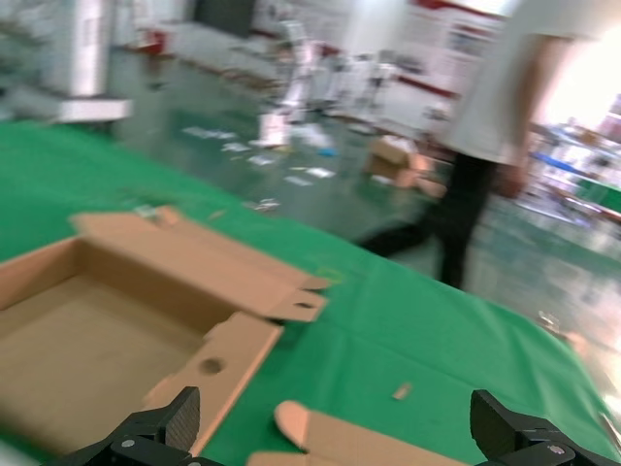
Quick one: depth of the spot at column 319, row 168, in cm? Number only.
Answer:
391
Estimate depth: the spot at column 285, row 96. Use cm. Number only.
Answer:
517
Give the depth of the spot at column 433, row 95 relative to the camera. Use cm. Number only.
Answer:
565
